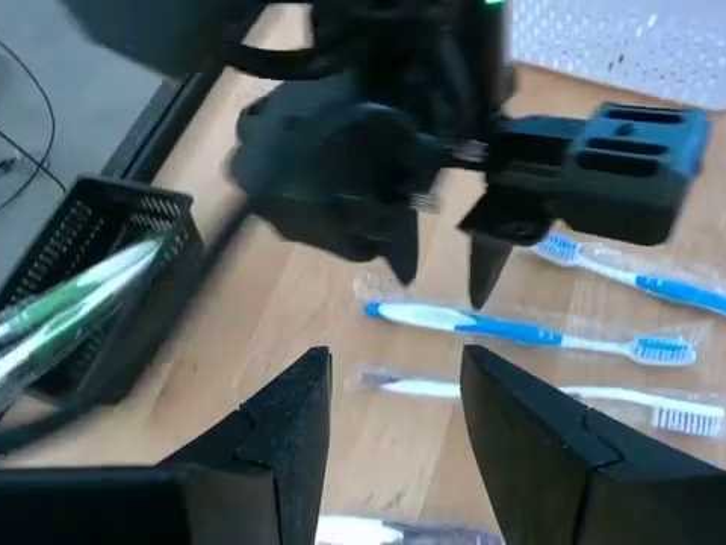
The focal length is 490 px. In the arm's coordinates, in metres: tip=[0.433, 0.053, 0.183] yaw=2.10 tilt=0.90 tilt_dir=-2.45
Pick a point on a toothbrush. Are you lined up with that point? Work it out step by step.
Toothbrush: at (651, 350)
Going straight down, the gripper lands at: (435, 481)
Error right in the picture ≈ 0.124 m
Error up in the picture ≈ 0.061 m
Picture right, in the arm's axes = (cos(yaw), sin(yaw)) = (cos(2.10), sin(2.10)) = (-0.505, 0.863)
Picture up, in the arm's axes = (-sin(yaw), cos(yaw)) = (-0.863, -0.505)
Move = error right × picture right + error up × picture up = 0.124 × (-0.505, 0.863) + 0.061 × (-0.863, -0.505) = (-0.115, 0.076) m
Target = tip + move = (0.433, 0.053) + (-0.115, 0.076) = (0.318, 0.129) m
Distance to move = √((-0.115)² + 0.076²) = 0.138 m
Lined up (within 0.02 m)? 0.138 ≥ 0.02, so no
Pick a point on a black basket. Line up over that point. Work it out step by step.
Black basket: at (112, 211)
Going straight down, the gripper lands at: (435, 481)
Error right in the picture ≈ -0.233 m
Error up in the picture ≈ 0.202 m
Picture right, in the arm's axes = (cos(yaw), sin(yaw)) = (cos(2.10), sin(2.10)) = (-0.505, 0.863)
Picture up, in the arm's axes = (-sin(yaw), cos(yaw)) = (-0.863, -0.505)
Move = error right × picture right + error up × picture up = -0.233 × (-0.505, 0.863) + 0.202 × (-0.863, -0.505) = (-0.057, -0.303) m
Target = tip + move = (0.433, 0.053) + (-0.057, -0.303) = (0.376, -0.250) m
Distance to move = √((-0.057)² + (-0.303)²) = 0.308 m
Lined up before the move (within 0.02 m)? 0.308 ≥ 0.02, so no
